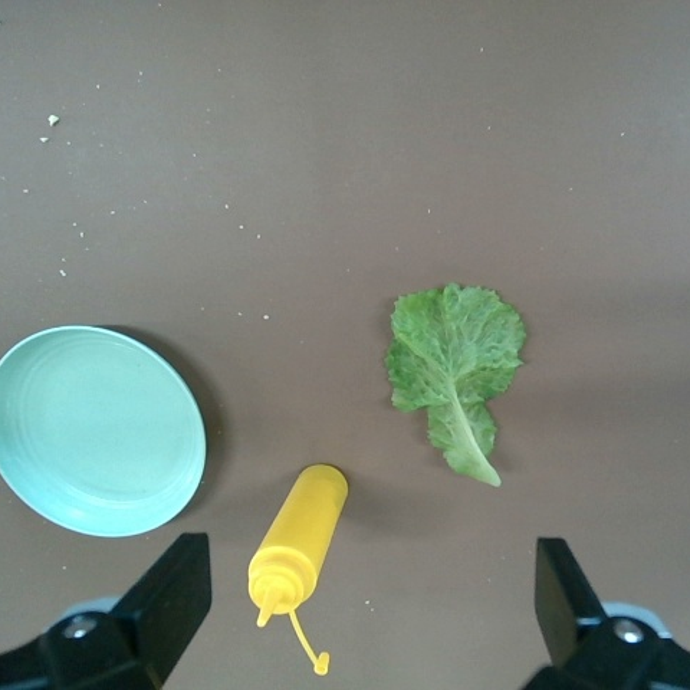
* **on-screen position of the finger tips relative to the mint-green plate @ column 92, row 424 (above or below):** Below.
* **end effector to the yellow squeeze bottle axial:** 187 mm.
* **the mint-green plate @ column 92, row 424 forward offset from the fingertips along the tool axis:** 338 mm.
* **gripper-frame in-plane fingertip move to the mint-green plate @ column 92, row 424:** 279 mm left, then 50 mm down.
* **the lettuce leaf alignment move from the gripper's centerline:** 46 mm right, then 23 mm up.
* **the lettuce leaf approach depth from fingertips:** 294 mm.
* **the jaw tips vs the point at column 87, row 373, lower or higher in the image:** Lower.
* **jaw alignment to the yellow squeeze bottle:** 72 mm left, then 107 mm down.
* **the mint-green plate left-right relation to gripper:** Left.
